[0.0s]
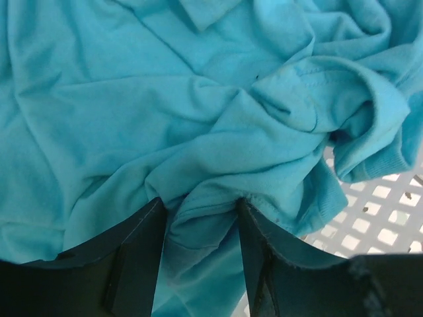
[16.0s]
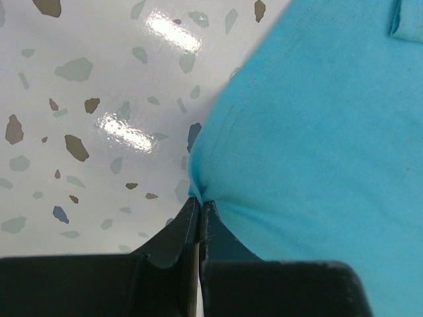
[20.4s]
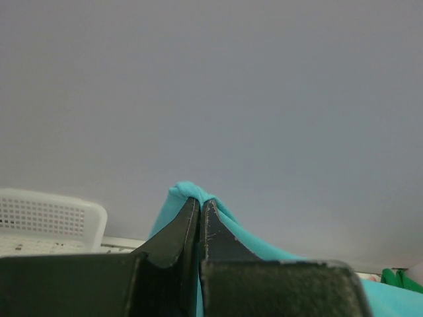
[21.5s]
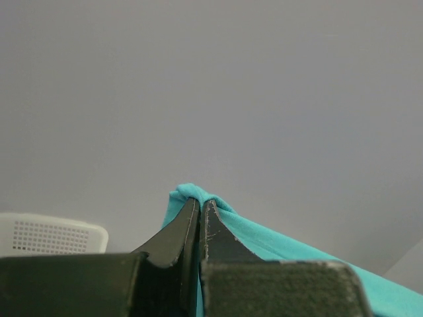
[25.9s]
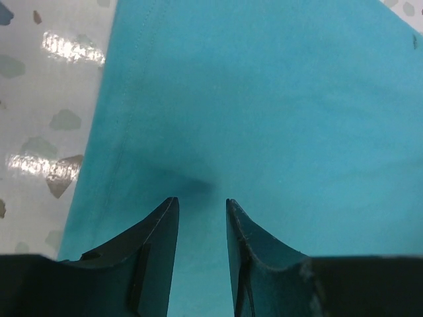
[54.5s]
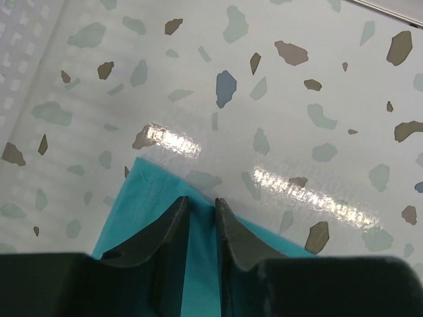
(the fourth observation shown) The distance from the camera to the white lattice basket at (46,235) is 62.1 cm.
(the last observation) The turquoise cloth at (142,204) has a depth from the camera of 15.5 cm.
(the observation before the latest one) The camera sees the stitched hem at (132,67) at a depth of 13.3 cm.
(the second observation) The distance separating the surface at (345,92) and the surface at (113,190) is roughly 18.2 cm.
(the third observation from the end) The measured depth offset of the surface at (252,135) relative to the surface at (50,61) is 11.7 cm.
